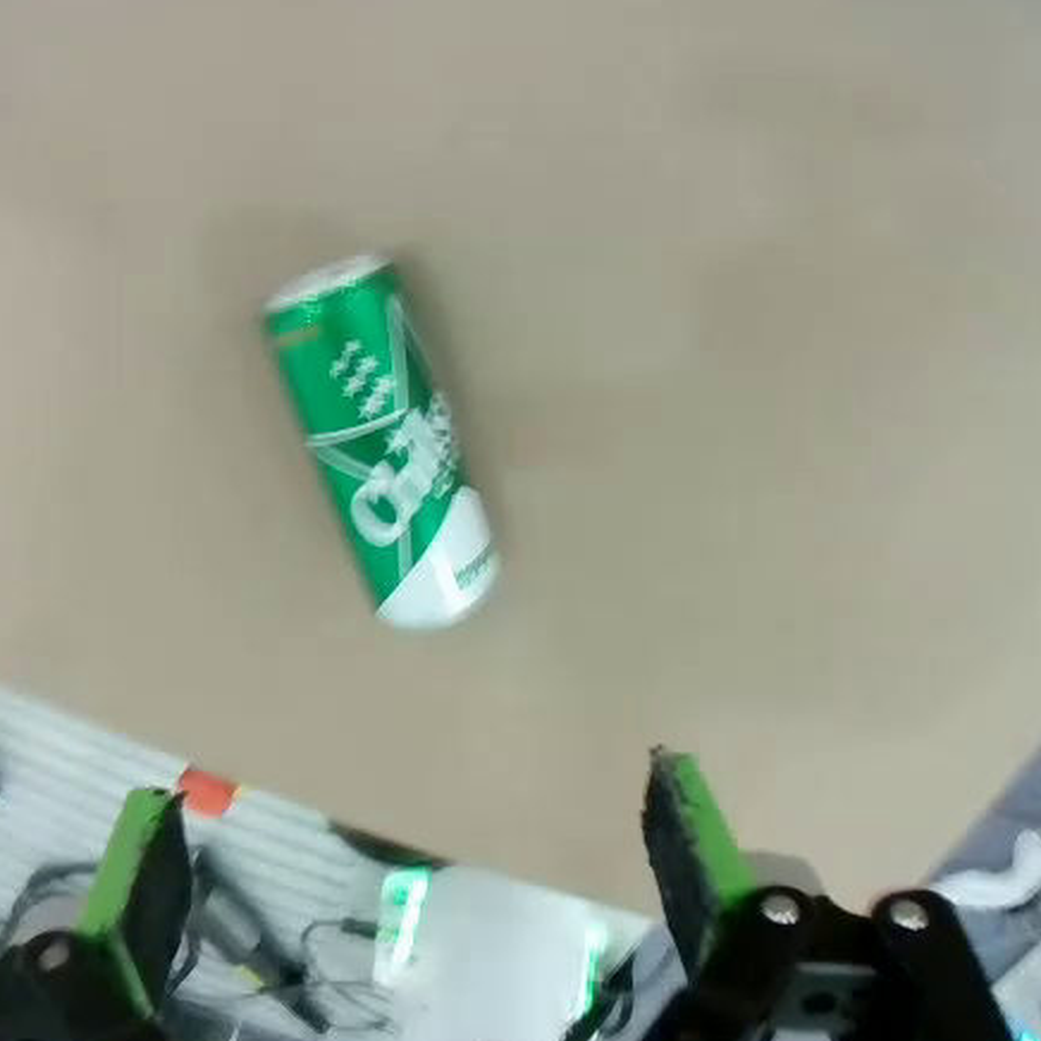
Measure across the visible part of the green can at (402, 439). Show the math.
Real size ≈ 5.1 cm
Edges: (319, 472), (452, 421)
Apparent size = sqrt((452 - 319)^2 + (472 - 421)^2) = 142 px
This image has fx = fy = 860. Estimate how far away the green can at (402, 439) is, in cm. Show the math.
Distance = focal length * real size / apparent size = 860 * 5.1 / 142 = 30.9 cm
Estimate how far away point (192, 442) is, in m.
0.351
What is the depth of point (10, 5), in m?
0.267
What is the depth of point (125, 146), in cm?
29.3
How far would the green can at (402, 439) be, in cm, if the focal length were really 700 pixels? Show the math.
Distance = focal length * real size / apparent size = 700 * 5.1 / 142 = 25.1 cm
